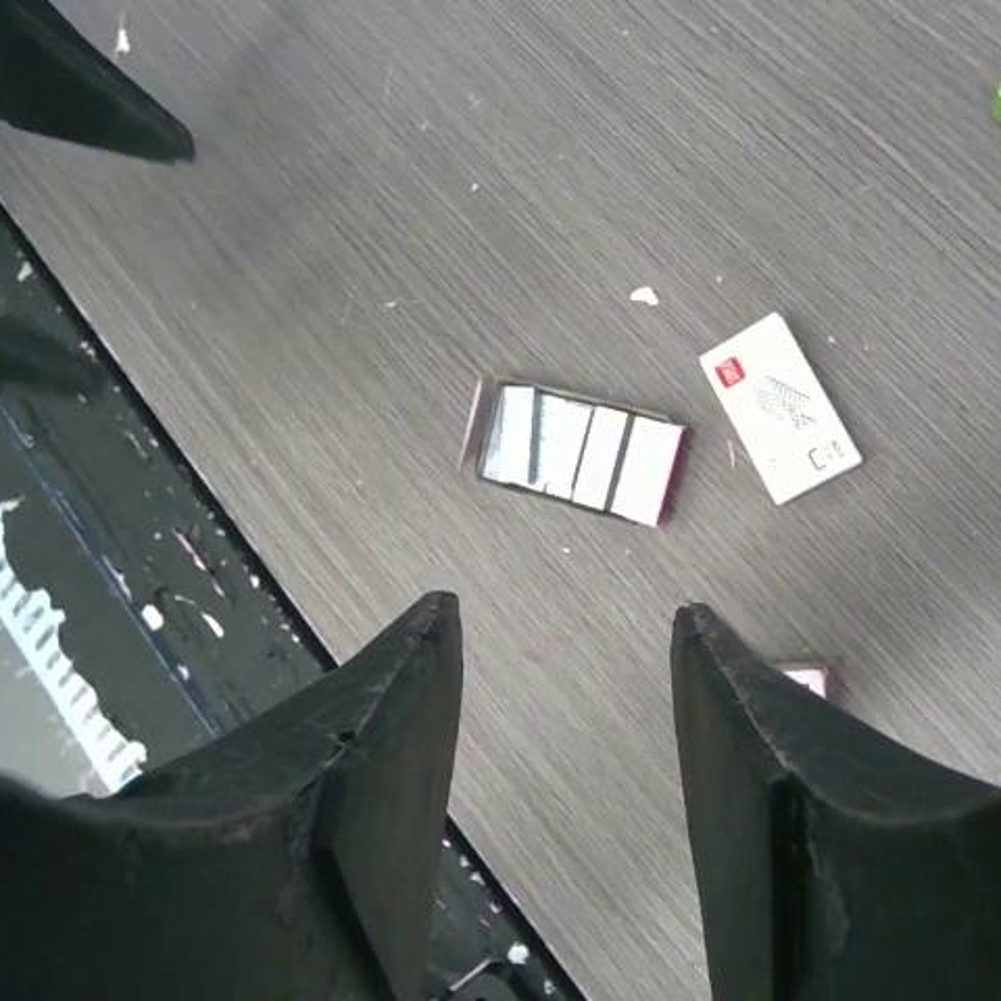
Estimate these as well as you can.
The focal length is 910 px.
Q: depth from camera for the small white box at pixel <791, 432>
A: Maybe 11 inches.
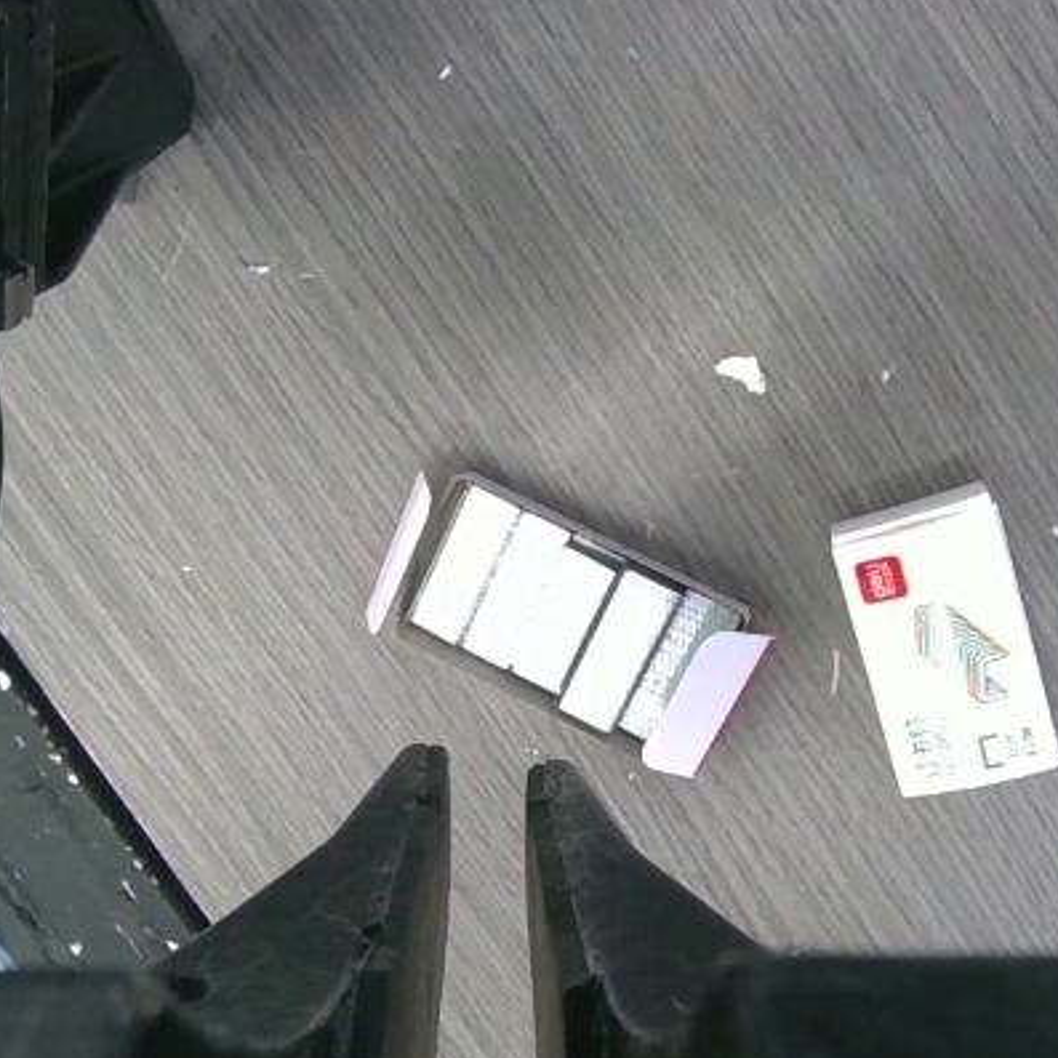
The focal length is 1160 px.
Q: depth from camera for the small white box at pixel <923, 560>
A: Maybe 8 inches.
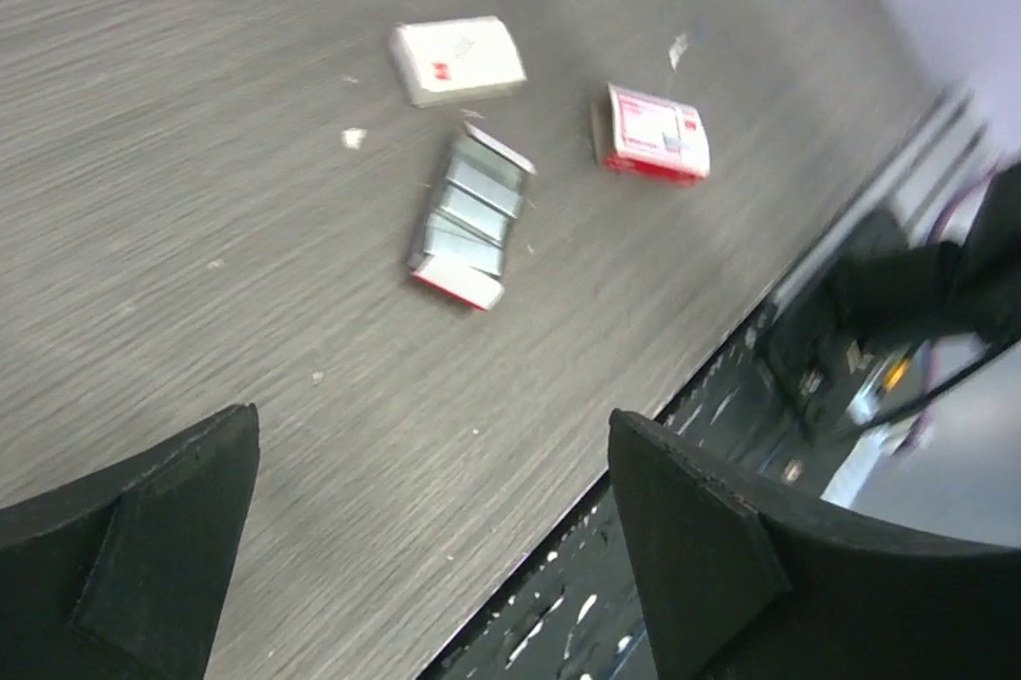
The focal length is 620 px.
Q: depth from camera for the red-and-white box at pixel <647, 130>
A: Maybe 13 inches.
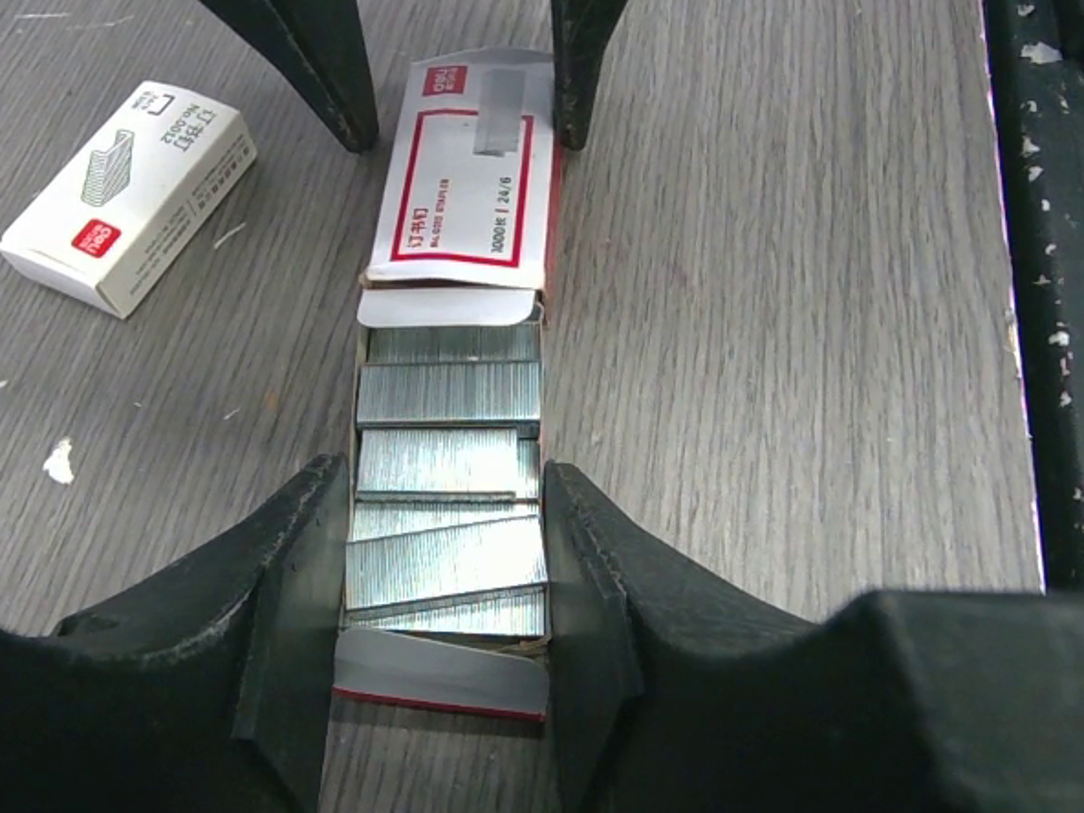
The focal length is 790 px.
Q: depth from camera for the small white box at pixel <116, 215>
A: Maybe 7 inches.
